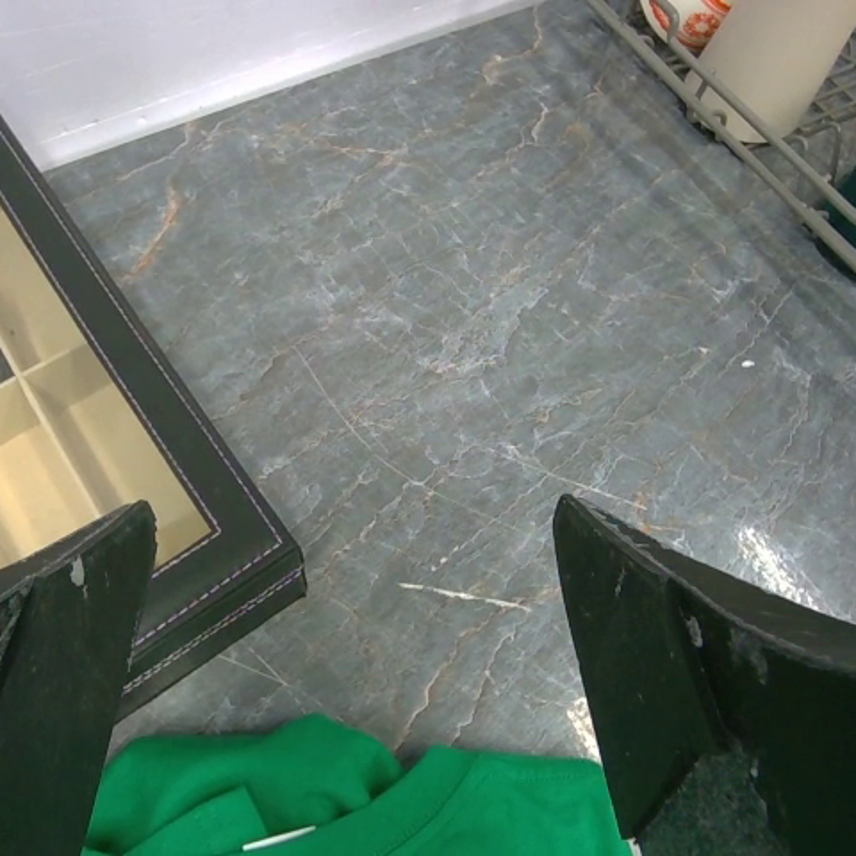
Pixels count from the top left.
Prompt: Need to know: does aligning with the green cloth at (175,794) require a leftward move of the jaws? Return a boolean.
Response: True

